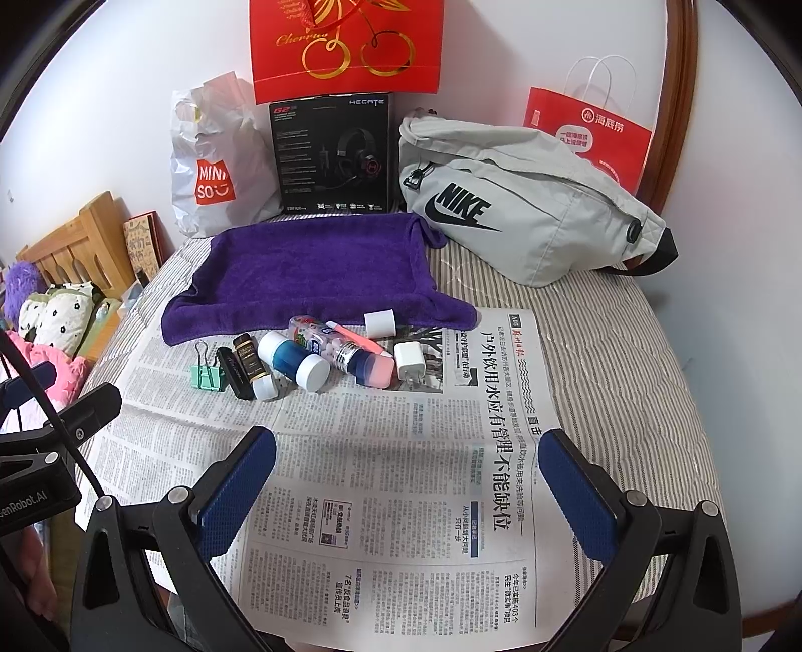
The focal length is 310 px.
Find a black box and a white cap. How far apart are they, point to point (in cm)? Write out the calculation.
Black box: pixel (335, 152), depth ≈ 44.4 cm
White cap: pixel (313, 370), depth ≈ 27.5 cm
Offset in the image plane ≈ 35.1 cm
Depth offset = 44.4 − 27.5 = 16.9 cm
Straight-line distance = √(offset in the image plane² + depth offset²) = √(35.1² + 16.9²) = 39.0 cm
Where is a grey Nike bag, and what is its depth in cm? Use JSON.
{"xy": [511, 193], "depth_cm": 35.5}
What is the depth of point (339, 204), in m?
0.53
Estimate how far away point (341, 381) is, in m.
0.30
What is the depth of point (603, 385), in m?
0.31
